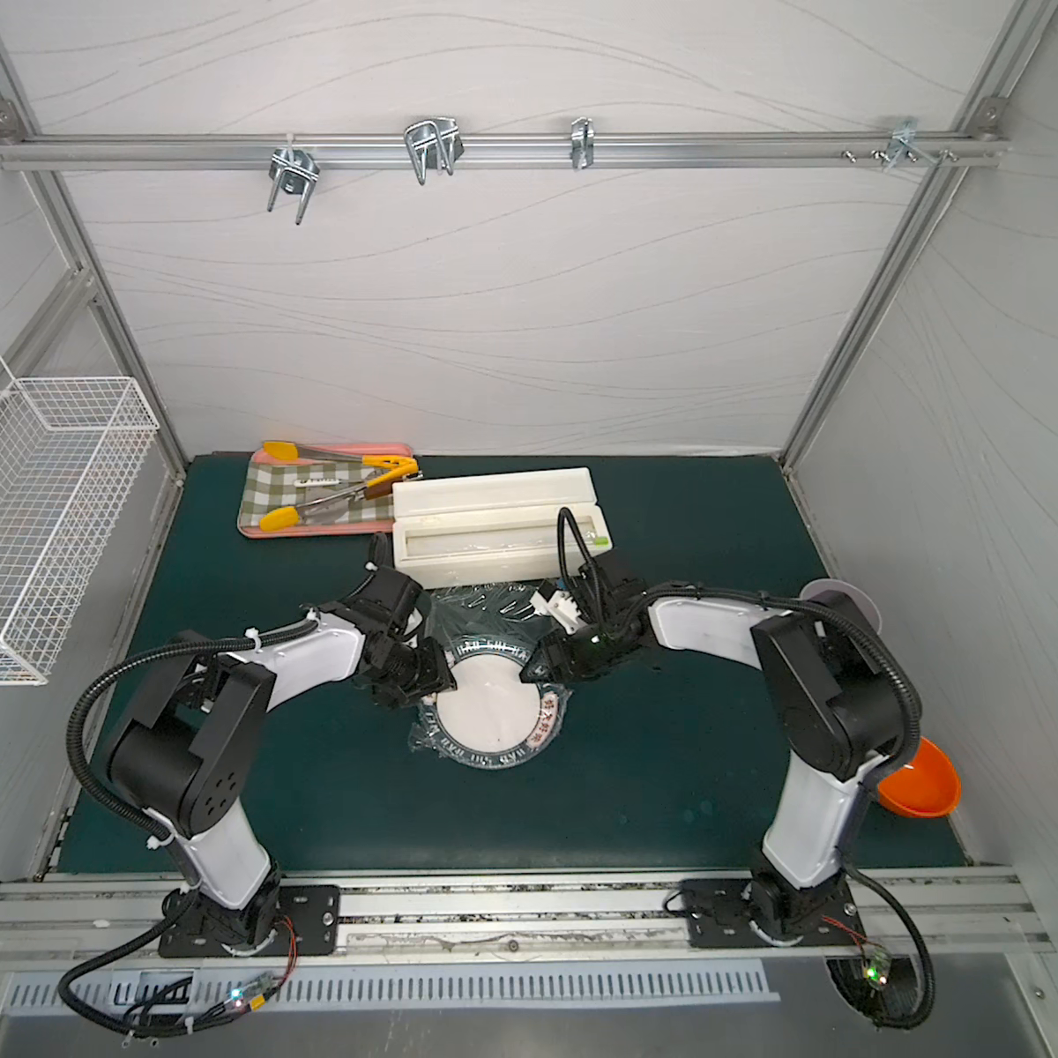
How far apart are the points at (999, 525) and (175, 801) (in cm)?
95.5
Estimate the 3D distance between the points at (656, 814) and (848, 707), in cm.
39.5
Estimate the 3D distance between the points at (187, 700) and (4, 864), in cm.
49.7
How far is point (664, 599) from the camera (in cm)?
69.6
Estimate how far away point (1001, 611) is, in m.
0.80
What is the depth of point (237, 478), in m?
1.18
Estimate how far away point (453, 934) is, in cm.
73.6
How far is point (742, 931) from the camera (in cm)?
73.5
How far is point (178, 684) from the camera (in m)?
0.49
